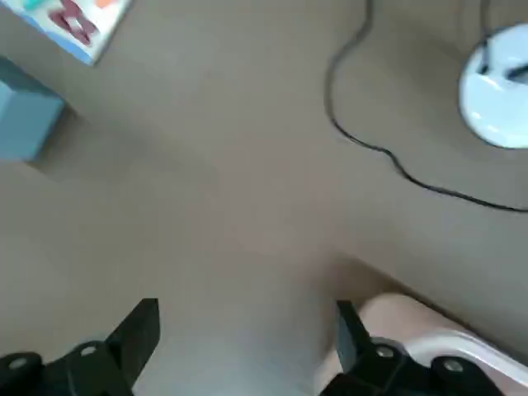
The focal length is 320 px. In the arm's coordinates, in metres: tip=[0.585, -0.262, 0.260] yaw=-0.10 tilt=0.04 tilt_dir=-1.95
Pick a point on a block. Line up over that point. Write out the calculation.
Block: at (25, 124)
Going straight down, the gripper lands at: (264, 208)
Error right in the picture ≈ -0.267 m
Error up in the picture ≈ 0.104 m
Picture right, in the arm's axes = (cos(yaw), sin(yaw)) = (cos(-0.10), sin(-0.10)) = (0.995, -0.100)
Picture up, in the arm's axes = (-sin(yaw), cos(yaw)) = (0.100, 0.995)
Move = error right × picture right + error up × picture up = -0.267 × (0.995, -0.100) + 0.104 × (0.100, 0.995) = (-0.255, 0.130) m
Goal = tip + move = (0.585, -0.262) + (-0.255, 0.130) = (0.330, -0.132) m
Distance to move = √((-0.255)² + 0.130²) = 0.286 m
Lined up before moving (within 0.02 m)? 0.286 ≥ 0.02, so no
